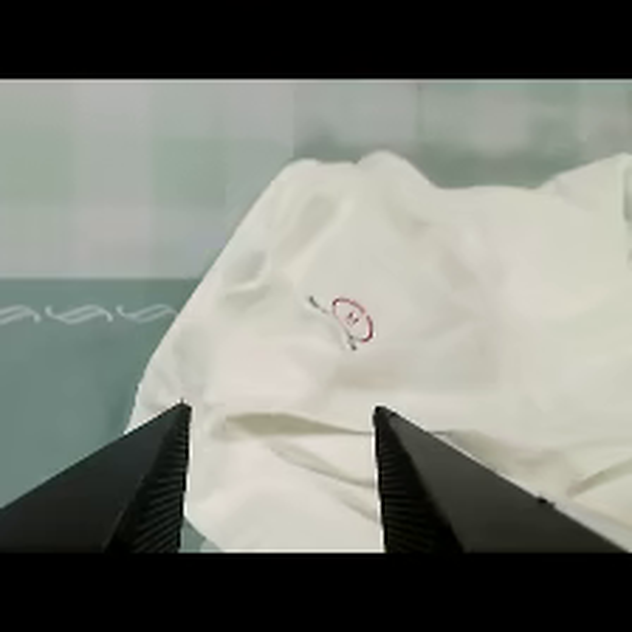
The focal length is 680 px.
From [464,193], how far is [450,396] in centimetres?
12.6

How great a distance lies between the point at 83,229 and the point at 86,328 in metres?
0.051

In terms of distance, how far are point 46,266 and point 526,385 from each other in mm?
289

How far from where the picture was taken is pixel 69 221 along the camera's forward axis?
350 mm

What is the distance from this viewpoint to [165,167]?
0.366 meters

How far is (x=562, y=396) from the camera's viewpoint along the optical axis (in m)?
0.429

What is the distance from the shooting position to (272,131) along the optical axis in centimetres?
38.5

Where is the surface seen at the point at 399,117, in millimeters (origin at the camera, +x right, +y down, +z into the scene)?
(63, -127, 409)

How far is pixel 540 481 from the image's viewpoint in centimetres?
42.3

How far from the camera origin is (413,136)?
0.411 metres

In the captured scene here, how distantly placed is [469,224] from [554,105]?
105 millimetres

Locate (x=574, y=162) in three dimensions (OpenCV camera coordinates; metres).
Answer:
(0.183, -0.108, 0.444)

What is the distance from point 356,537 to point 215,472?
0.091 m

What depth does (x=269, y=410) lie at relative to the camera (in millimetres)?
369

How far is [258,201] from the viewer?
38.0 cm

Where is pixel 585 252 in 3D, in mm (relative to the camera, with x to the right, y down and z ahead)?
(190, -49, 441)

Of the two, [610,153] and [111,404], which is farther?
[610,153]

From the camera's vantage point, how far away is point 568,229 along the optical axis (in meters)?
0.439

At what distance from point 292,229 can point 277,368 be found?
0.078 meters
